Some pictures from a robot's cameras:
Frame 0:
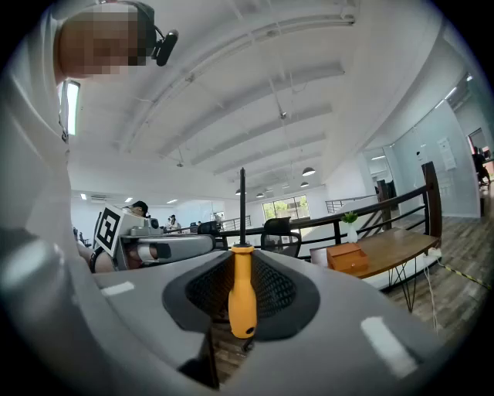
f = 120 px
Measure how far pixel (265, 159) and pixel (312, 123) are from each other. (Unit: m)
2.6
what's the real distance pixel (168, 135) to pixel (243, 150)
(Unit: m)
2.8
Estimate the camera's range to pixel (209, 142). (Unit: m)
3.8
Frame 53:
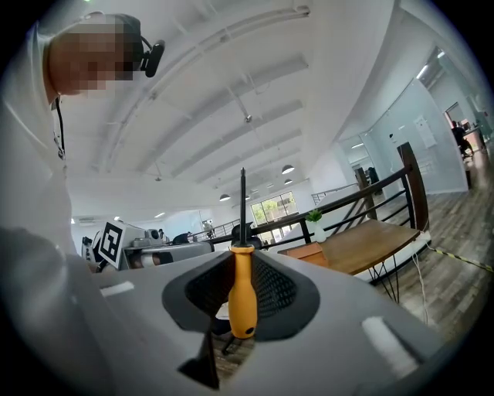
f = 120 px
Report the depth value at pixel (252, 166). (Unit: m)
6.2
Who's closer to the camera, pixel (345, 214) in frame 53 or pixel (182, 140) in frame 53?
pixel (345, 214) in frame 53
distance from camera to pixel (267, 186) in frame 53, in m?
7.5
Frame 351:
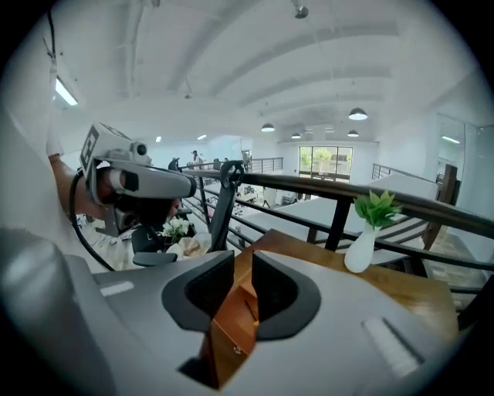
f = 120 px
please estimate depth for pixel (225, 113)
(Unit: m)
4.5
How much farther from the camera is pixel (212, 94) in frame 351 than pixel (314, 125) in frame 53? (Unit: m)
0.6
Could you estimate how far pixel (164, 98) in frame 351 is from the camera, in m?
2.8
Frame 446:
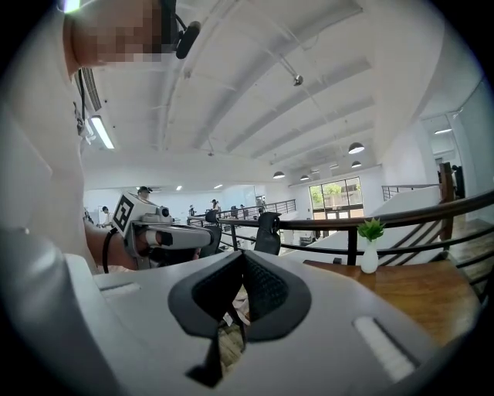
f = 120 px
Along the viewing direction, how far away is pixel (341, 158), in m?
5.1
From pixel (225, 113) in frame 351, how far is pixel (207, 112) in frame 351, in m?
0.8
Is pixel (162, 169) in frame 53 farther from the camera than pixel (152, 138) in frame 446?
Yes
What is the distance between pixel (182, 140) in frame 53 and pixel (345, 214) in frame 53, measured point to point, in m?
4.7
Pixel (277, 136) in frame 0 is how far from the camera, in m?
4.1
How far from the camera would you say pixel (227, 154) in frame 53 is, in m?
4.7
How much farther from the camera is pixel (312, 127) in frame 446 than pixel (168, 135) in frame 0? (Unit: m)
0.8
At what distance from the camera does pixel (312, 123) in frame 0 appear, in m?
3.4
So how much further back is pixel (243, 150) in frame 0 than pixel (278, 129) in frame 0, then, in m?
1.1
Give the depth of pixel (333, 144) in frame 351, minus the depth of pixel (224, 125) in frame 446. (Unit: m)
1.6
